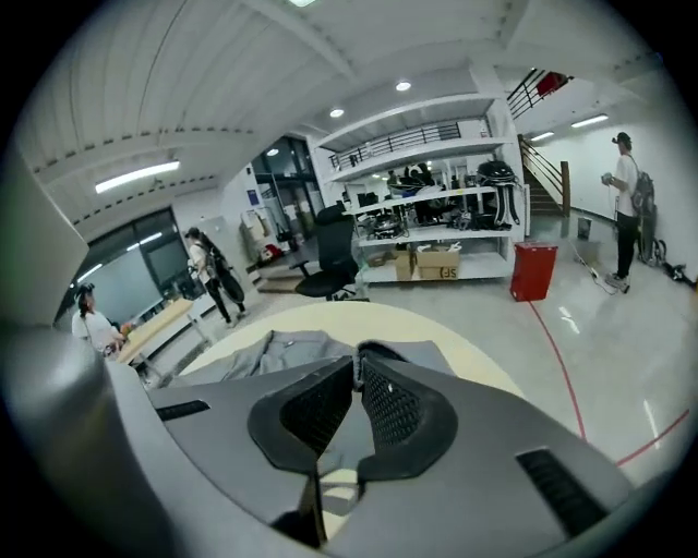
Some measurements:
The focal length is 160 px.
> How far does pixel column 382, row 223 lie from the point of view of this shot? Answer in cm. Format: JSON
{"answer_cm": 173.6}
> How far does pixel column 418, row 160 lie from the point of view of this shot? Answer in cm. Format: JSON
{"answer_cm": 151.4}
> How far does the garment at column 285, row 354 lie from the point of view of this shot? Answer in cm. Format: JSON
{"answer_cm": 40.7}
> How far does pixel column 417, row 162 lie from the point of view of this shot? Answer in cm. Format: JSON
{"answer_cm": 163.7}
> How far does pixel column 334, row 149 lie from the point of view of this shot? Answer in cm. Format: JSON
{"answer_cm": 176.9}
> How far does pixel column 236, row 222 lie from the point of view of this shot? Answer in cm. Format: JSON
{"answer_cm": 348.7}
